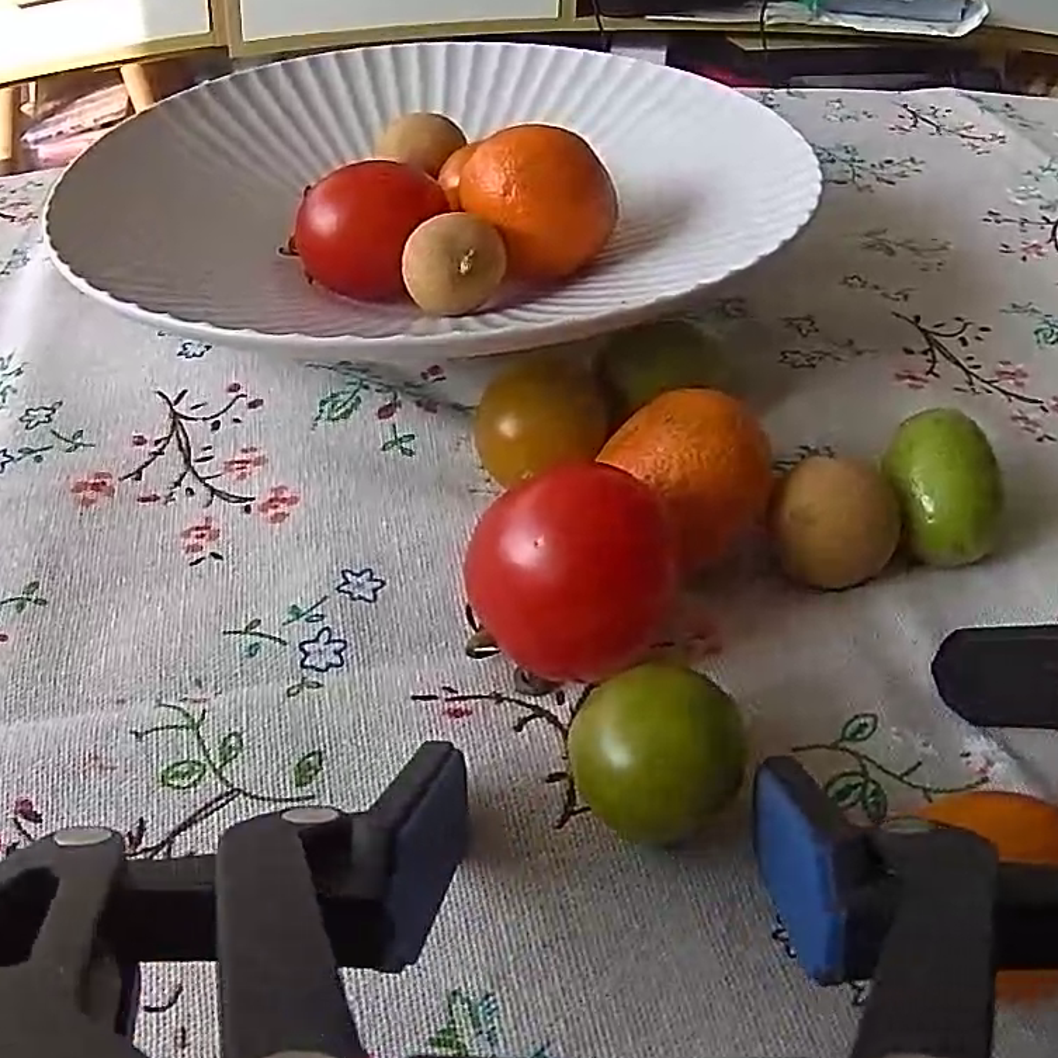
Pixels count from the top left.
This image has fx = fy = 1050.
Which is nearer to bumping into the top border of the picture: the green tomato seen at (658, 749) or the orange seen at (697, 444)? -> the orange
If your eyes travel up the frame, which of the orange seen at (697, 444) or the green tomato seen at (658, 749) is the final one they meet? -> the orange
